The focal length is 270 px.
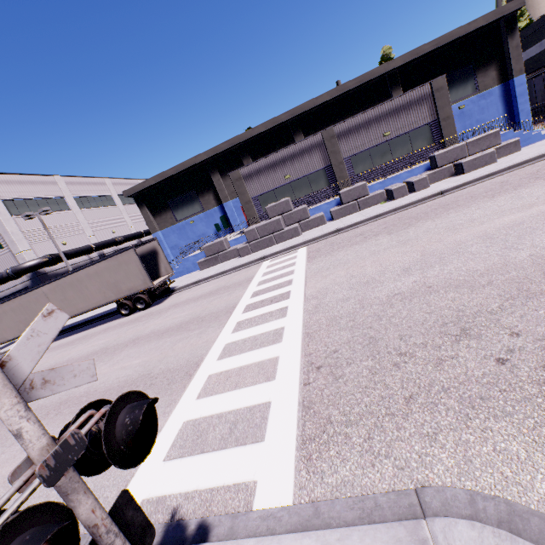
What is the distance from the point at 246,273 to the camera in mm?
16078

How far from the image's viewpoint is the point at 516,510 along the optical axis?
2342mm

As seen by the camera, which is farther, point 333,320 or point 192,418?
point 333,320

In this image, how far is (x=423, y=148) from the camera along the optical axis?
19.2 m

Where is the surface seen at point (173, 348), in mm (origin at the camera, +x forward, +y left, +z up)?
(9273, 3376, -2594)

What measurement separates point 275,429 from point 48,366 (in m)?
14.7

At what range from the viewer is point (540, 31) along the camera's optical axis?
3344cm

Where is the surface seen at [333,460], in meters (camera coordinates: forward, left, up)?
(3.46, -0.77, -2.38)

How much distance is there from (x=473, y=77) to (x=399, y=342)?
32.8 m

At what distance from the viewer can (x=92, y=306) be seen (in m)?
17.9

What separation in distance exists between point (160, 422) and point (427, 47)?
112 feet

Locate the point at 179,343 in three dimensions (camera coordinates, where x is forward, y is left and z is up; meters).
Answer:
(9.52, 3.26, -2.48)

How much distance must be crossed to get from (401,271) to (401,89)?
26513mm

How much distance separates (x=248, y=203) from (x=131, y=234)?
23.1 m

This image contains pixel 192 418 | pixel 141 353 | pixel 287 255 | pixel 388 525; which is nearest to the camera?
pixel 388 525

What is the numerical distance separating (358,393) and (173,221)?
109ft

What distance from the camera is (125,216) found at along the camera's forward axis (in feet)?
132

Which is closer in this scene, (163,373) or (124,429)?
(124,429)

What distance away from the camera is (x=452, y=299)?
5711mm

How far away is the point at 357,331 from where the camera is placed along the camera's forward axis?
5.96 m

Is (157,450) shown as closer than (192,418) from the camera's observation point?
Yes

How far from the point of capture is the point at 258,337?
7.55 metres

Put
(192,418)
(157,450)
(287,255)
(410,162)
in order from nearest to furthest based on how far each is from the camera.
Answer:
(157,450) < (192,418) < (287,255) < (410,162)
